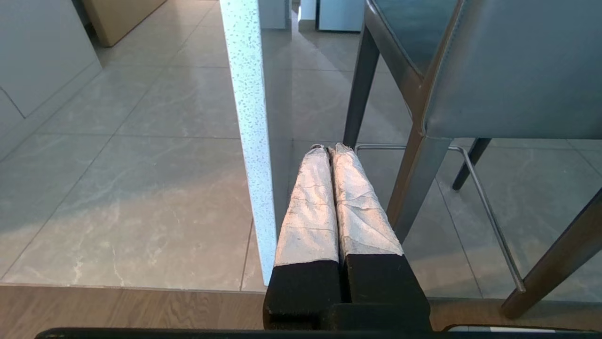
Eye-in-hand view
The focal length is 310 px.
> Need depth of the spot at pixel (302,131) from the camera. Give it in inches. No need to be exact. Write numbers in words.
forty-nine inches
> Need depth of the white slab leg at (249,137) from the camera. Give it in inches. No need to be exact. Write numbers in words.
seventeen inches
> Need depth of the spot at pixel (341,21) from the camera. Give it in inches. No need to be exact. Write numbers in words.
seventy-seven inches
> Need depth of the spot at pixel (259,26) from the camera. Give it in inches. No need to be exact. Write numbers in words.
thirteen inches
> Need depth of the spot at pixel (469,49) from the camera. Give it in inches. No need to be exact. Write numbers in words.
eleven inches
